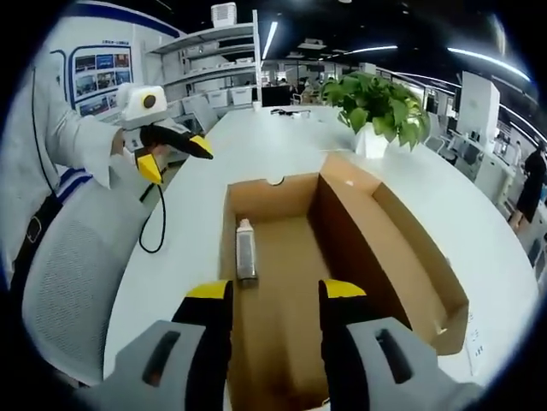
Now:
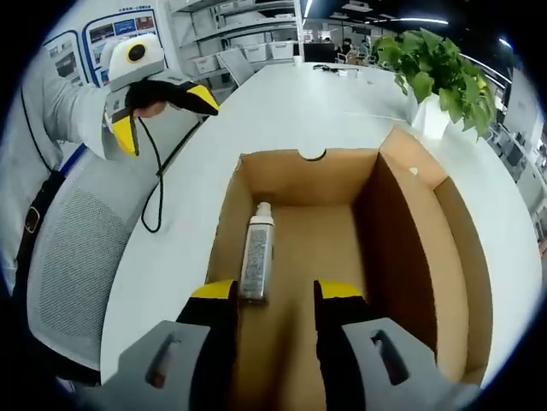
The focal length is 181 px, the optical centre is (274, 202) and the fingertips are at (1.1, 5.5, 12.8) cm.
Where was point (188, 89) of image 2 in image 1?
[190, 138]
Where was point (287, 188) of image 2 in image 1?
[260, 207]
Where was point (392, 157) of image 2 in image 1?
[330, 176]
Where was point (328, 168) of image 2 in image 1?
[287, 189]
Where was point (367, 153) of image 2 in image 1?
[311, 176]
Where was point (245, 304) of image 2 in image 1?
[242, 285]
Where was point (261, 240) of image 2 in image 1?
[247, 241]
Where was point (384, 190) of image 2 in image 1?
[327, 201]
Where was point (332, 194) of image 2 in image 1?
[293, 208]
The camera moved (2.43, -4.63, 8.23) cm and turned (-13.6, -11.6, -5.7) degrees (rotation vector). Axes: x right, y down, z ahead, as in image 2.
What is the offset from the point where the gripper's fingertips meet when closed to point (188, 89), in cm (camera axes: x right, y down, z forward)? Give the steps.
Same point in image 1: (190, 138)
Lens distortion: too large to triangulate
Depth by eye ≈ 14.8 cm
Right of the camera ≈ -9.2 cm
Down from the camera ≈ -12.0 cm
Offset = (right, down, depth) - fingertips = (-9.2, -12.0, 14.8) - (1.1, 5.5, 12.8) = (-10.3, -17.5, 2.0) cm
Would closing now pinch that exact spot? no
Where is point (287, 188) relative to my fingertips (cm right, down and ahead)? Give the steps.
Same point in image 1: (260, 207)
Lens distortion: small
With the camera's turn undone = (260, 207) rotated by (13.6, 11.6, 5.7) degrees = (299, 164)
Shift in y = 164 - 188 = -24 px
Pixels from centre = 164 - 202 = -38 px
Depth = (focal length × move down - pixels from centre × move ahead) / shift = (181 × (-4.63) - (-38) × 8.23) / (-24) = (-838.03 - (-312.74)) / (-24) = -525.29 / (-24) = 21.9 cm
Right of the camera = (x - centre x) × depth / focal length = (287 - 274) × 21.9 / 181 = 1.6 cm
Down from the camera = (y - centre y) × depth / focal length = (188 - 202) × 21.9 / 181 = -1.7 cm
Offset = (right, down, depth) - fingertips = (1.6, -1.7, 21.9) - (1.1, 5.5, 12.8) = (0.5, -7.2, 9.1) cm
Would closing now pinch that exact spot? no
